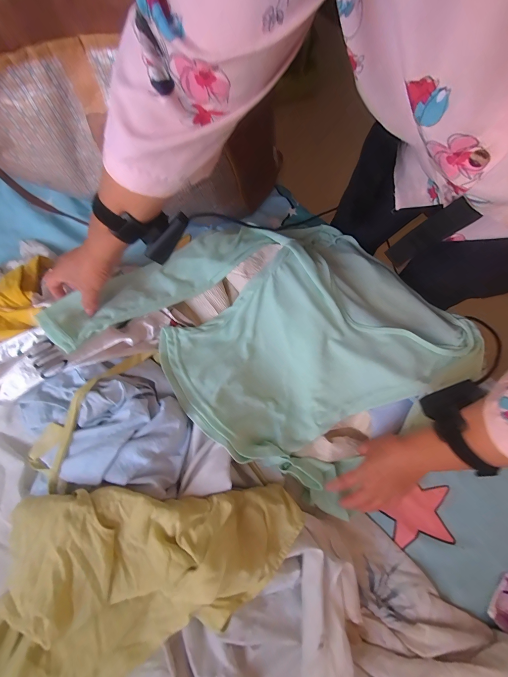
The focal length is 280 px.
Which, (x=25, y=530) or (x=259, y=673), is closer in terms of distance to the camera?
(x=25, y=530)

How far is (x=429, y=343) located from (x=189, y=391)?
40.2 cm

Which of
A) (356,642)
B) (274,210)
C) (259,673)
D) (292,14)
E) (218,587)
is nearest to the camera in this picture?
(292,14)

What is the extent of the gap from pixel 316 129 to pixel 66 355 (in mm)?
717

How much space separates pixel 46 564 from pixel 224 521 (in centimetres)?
20.7

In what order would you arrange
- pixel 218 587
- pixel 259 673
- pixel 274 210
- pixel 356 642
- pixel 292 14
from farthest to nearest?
pixel 274 210 > pixel 356 642 > pixel 259 673 > pixel 218 587 > pixel 292 14

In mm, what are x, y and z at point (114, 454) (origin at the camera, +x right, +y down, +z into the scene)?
(-185, 154, 376)

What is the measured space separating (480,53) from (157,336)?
0.440m

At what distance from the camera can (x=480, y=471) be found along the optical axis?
32.1cm

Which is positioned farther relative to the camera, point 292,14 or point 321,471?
point 321,471

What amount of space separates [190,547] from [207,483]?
0.240ft

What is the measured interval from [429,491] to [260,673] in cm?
37.1

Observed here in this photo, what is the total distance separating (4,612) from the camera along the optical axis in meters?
0.378

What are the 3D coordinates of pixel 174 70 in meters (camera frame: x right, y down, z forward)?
(-0.059, -0.201, 0.211)

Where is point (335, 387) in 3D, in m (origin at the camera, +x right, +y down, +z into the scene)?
(0.139, 0.083, 0.483)

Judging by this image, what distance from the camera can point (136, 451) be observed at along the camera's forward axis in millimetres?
384

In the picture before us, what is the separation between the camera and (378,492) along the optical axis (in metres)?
0.404

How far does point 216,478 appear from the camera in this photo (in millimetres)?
399

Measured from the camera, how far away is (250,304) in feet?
1.612

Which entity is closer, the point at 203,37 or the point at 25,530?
the point at 203,37

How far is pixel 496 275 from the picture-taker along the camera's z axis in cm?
49.8

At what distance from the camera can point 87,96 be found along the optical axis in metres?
0.355

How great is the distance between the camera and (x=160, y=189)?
0.285m
